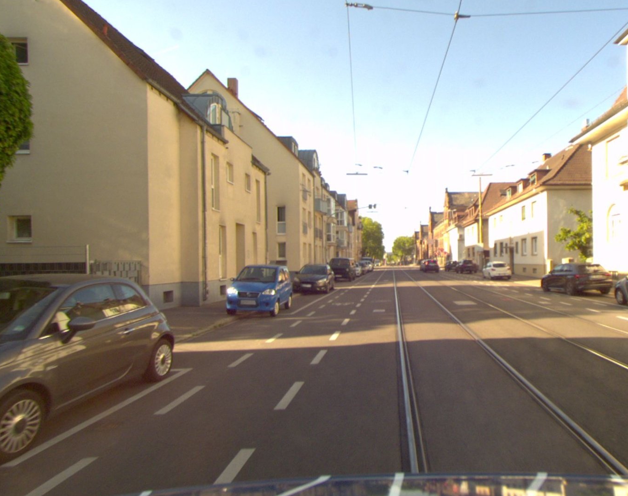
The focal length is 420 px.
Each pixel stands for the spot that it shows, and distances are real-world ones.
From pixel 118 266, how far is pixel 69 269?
167cm

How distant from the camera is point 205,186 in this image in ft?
54.2

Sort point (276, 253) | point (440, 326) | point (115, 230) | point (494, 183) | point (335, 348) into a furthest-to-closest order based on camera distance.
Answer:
point (494, 183) > point (276, 253) > point (115, 230) > point (440, 326) > point (335, 348)

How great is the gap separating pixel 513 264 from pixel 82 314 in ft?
129

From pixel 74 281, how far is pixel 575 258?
1168 inches

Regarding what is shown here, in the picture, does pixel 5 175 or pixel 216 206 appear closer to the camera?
pixel 5 175

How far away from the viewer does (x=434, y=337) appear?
28.8 feet

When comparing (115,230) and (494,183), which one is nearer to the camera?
(115,230)

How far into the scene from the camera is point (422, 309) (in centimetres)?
1373

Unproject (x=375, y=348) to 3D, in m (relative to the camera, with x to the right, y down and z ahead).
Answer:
(1.24, 1.92, 7.90)

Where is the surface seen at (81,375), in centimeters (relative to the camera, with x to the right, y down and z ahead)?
(-225, 130, 482)

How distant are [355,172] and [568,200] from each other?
16215mm

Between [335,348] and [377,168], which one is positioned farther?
[377,168]

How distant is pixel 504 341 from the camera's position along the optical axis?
7880mm

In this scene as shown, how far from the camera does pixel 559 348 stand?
23.0 ft

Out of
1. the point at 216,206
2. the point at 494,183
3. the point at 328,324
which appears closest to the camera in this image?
the point at 328,324

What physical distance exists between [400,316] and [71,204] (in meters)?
10.5

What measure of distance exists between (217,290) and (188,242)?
2456 millimetres

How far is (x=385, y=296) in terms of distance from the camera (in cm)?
1867

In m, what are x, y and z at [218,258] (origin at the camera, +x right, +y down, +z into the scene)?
(-3.45, 0.42, 17.69)

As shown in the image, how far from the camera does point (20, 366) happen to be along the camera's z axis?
4.23 m

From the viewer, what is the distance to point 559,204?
28.1m

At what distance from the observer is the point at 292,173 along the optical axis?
3256cm
